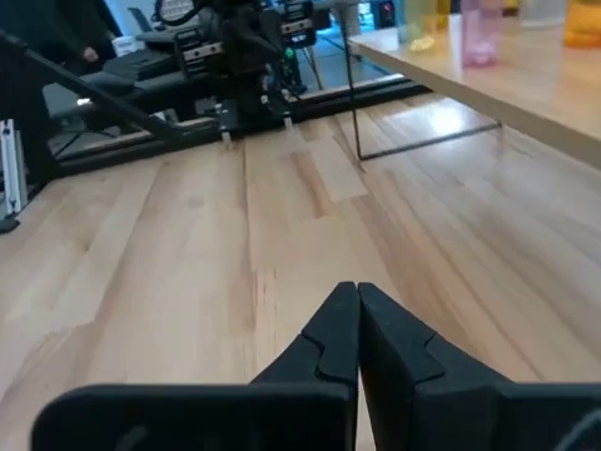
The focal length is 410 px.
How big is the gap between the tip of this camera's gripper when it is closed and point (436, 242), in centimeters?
26.1

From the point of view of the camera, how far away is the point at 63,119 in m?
0.78

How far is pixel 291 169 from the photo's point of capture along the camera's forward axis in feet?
1.78

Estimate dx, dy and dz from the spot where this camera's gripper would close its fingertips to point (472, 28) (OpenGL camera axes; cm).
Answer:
(9.0, 14.2, -13.8)

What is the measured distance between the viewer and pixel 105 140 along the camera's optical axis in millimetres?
766

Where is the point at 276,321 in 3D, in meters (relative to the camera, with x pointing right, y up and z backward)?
(-0.018, -0.073, -0.309)

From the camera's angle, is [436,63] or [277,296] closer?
[436,63]

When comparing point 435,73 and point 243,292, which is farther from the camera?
point 243,292

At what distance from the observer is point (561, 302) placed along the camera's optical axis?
0.870 ft

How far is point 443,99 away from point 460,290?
1.527ft

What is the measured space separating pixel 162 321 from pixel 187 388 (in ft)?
1.07

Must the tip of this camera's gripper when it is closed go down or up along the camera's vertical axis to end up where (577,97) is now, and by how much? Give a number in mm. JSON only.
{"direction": "up", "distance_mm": 79}

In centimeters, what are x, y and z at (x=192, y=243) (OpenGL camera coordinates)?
(-11.3, -1.9, -43.4)

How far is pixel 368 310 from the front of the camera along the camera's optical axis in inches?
3.40

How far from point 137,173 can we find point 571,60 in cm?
59.1

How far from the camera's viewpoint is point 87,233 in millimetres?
506

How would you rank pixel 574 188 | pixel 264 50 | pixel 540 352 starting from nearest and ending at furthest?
pixel 540 352 < pixel 574 188 < pixel 264 50

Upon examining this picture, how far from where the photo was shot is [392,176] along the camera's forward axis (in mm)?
469

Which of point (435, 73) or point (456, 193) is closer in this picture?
point (435, 73)

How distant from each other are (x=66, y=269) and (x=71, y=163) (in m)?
0.34

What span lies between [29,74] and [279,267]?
0.54 metres

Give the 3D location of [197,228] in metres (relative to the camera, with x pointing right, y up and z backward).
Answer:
(-0.114, -0.004, -0.458)

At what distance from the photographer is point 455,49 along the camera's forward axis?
310 mm

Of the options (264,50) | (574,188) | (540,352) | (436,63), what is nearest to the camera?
(540,352)

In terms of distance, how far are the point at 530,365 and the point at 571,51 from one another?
19.3 centimetres

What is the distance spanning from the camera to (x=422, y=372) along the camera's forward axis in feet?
0.20

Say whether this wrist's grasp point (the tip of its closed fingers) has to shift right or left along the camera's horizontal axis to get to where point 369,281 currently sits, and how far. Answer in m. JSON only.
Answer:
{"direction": "right", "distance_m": 0.040}
